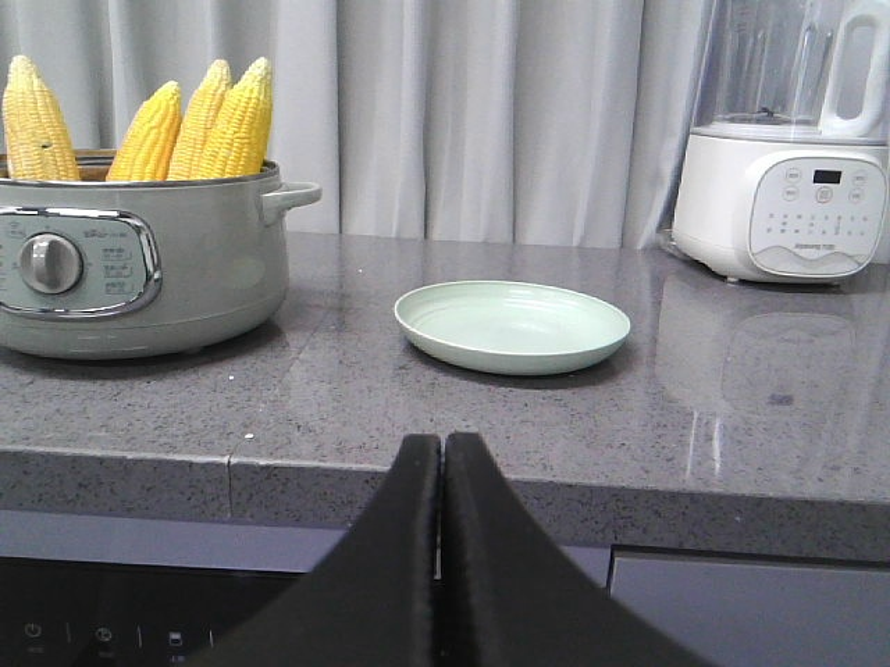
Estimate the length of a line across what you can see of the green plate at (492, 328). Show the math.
True span ≈ 18.0 cm
Edges: (401, 328), (630, 328)
Span in pixels = 630 - 401 = 229 px
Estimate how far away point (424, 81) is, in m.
0.921
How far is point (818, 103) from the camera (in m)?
0.787
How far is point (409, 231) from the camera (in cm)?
98.9
